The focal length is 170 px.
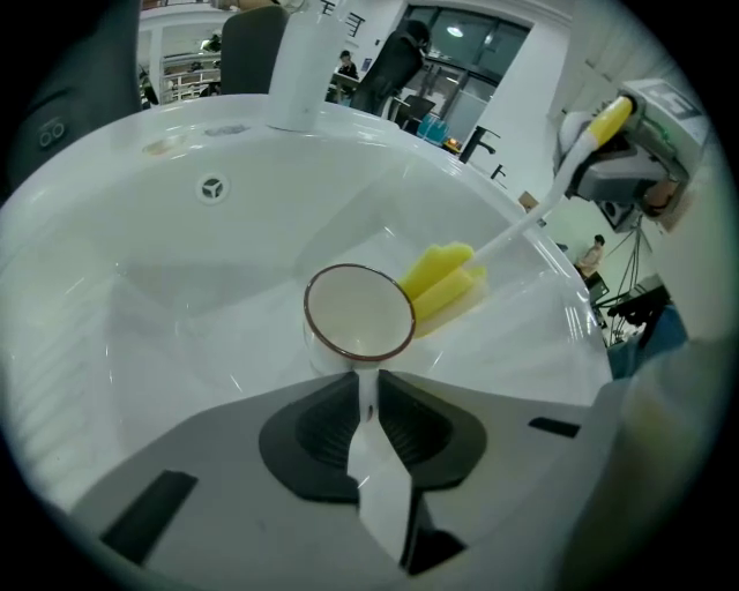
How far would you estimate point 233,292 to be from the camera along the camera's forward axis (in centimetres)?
15.9

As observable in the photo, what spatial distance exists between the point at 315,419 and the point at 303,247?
0.196 metres

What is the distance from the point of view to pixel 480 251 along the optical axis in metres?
0.237

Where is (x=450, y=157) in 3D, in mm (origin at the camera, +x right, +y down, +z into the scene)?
(152, -236, 248)

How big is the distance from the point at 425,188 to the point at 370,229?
114 mm

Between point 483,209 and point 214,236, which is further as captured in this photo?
point 483,209

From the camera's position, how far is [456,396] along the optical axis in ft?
0.216

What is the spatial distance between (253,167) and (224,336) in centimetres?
15.8

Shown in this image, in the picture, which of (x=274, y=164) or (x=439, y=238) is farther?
(x=439, y=238)

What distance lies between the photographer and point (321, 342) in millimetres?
106

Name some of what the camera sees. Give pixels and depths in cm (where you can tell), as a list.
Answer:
- brush (445,283)
- cup (359,313): 12.5 cm

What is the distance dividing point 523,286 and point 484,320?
79 millimetres

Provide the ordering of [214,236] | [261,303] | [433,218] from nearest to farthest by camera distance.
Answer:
[214,236], [261,303], [433,218]

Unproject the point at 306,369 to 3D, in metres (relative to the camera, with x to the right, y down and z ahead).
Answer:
(-0.061, 0.083, 0.164)

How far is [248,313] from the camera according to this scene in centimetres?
16.7

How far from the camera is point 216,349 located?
128 millimetres

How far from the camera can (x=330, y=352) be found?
0.343ft

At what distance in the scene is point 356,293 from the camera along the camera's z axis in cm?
12.8
